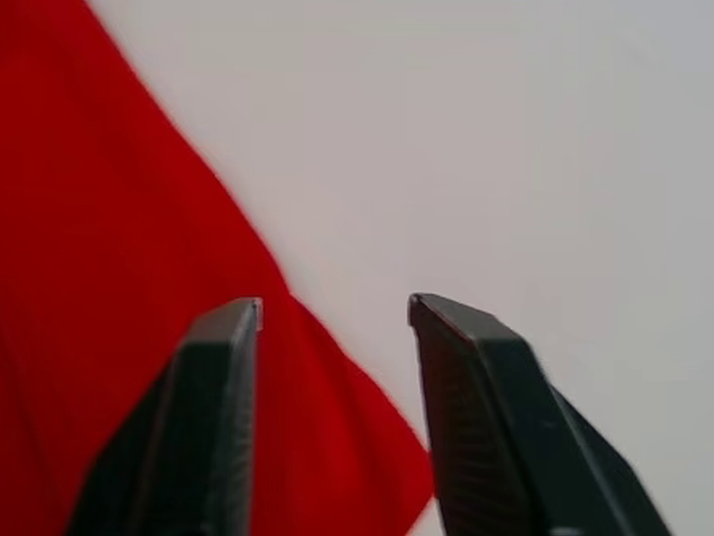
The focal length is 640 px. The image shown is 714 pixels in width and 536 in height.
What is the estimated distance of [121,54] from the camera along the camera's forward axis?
196 mm

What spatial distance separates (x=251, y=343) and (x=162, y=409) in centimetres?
2.3

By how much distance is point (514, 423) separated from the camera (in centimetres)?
6.6

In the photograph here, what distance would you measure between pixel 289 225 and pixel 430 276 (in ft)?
0.13

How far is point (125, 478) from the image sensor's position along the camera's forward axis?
61 millimetres

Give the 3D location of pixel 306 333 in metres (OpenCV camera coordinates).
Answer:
(-0.013, 0.016, 0.158)

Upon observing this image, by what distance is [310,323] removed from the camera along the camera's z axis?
0.16m

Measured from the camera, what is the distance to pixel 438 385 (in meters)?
0.09

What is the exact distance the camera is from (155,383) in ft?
0.23

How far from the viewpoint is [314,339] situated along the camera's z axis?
0.516ft

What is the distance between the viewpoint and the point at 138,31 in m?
0.20

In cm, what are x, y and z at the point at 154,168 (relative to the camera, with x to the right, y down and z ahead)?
(-5.8, -2.8, 17.7)

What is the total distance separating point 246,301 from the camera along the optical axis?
0.292 feet

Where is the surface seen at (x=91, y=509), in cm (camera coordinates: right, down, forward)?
(-2.6, 2.3, 5.9)

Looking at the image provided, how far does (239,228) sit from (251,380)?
0.10 m

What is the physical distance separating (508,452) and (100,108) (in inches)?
6.52
